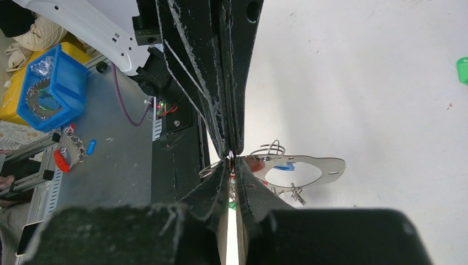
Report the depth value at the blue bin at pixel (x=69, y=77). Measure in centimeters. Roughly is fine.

75 cm

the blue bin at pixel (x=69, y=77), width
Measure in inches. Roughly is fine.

10 in

